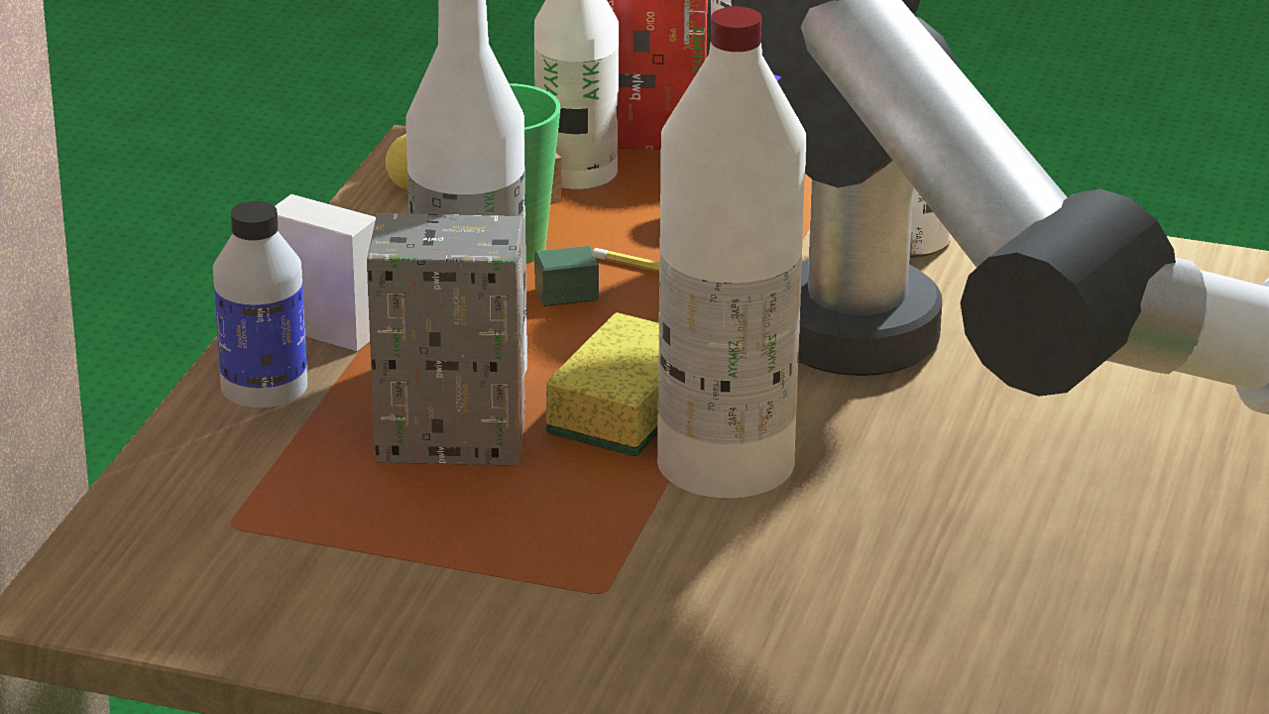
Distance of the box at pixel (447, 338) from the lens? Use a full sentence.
The z-distance from the camera to the box at pixel (447, 338) is 6.7 ft.
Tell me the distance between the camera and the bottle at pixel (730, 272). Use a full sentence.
The camera sees the bottle at pixel (730, 272) at a depth of 6.4 ft.
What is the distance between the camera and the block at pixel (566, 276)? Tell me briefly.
The depth of the block at pixel (566, 276) is 7.4 ft.
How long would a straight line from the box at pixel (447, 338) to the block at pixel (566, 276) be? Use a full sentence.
The estimated distance from the block at pixel (566, 276) to the box at pixel (447, 338) is 0.8 ft.
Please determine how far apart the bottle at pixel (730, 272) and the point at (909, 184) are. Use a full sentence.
The distance separating the bottle at pixel (730, 272) and the point at (909, 184) is roughly 0.8 ft.
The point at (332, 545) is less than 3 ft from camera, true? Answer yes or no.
no
